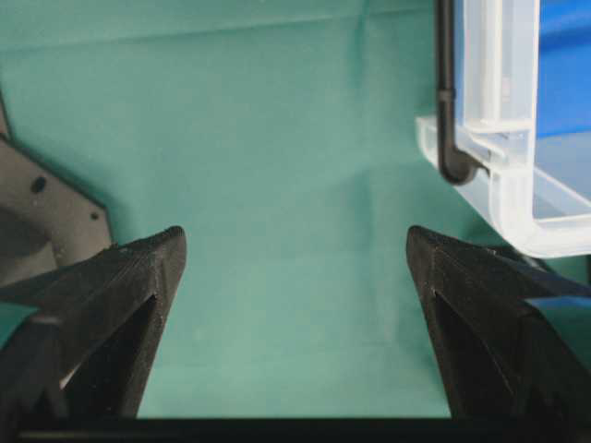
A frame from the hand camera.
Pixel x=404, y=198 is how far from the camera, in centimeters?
41.3 centimeters

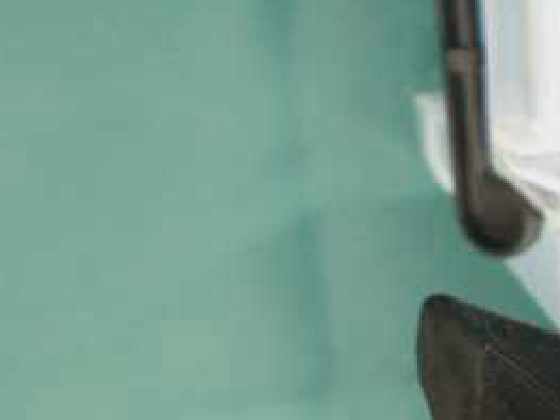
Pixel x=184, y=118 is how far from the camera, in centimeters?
40.3 centimeters

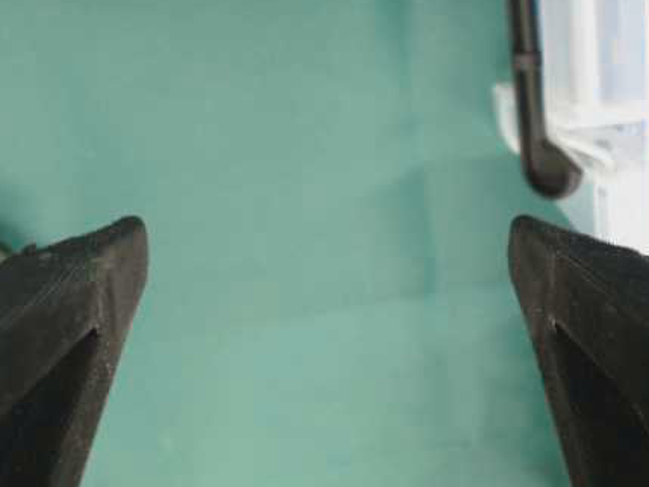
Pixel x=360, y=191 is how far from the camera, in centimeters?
41.9 centimeters

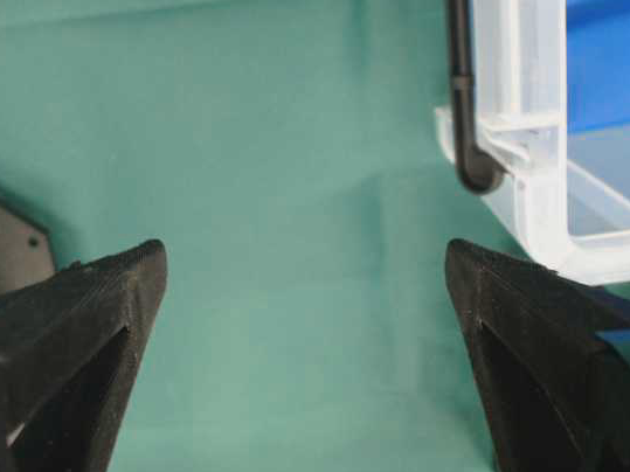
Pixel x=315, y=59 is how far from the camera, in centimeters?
38.4 centimeters

